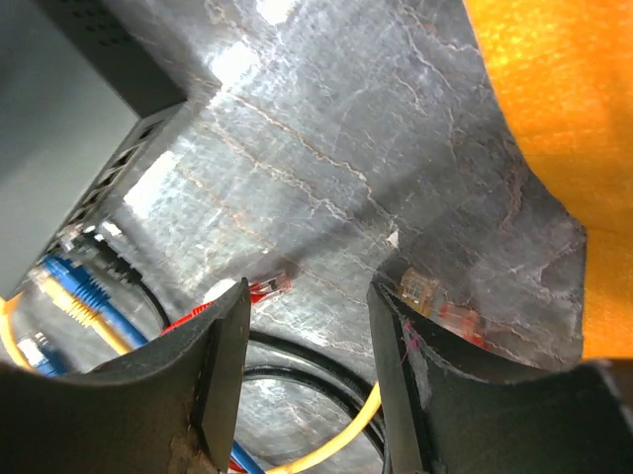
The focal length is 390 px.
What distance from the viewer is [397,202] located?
0.427 feet

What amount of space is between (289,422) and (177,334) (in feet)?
0.507

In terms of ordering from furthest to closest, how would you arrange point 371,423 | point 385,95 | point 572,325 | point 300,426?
point 300,426
point 371,423
point 572,325
point 385,95

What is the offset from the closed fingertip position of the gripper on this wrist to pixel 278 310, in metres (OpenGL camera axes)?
(-0.015, -0.012, -0.027)

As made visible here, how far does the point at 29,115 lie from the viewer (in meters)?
0.126

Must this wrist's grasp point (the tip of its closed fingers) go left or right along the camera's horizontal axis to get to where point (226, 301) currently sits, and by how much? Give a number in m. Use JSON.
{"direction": "left", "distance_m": 0.026}

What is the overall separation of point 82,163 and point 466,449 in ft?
0.450

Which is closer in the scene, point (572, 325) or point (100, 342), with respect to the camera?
point (572, 325)

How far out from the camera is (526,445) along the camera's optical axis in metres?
0.047

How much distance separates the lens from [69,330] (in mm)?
246

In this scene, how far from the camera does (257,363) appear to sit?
20.4 cm

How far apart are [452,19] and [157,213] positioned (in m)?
0.132

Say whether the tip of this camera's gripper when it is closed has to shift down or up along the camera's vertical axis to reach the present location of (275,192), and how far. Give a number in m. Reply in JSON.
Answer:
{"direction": "up", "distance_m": 0.038}

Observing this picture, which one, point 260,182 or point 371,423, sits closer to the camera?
point 260,182

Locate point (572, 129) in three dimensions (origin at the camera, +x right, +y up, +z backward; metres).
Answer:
(0.051, 0.022, -0.076)

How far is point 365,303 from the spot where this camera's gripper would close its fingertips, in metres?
0.025

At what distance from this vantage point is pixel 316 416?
211mm

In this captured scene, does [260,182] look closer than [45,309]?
Yes

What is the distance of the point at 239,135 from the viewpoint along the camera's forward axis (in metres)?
0.135

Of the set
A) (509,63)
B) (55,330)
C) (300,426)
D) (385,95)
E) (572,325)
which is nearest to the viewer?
(509,63)

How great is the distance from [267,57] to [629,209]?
10.3cm

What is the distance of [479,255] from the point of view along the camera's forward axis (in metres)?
0.131

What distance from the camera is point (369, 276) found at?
150mm

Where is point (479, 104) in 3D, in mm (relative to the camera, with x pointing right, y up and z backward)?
(46, 37, -107)

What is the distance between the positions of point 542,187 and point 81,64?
0.139 m

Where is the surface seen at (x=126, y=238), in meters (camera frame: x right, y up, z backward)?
(-0.089, 0.000, -0.182)

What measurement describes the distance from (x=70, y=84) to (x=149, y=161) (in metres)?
0.043
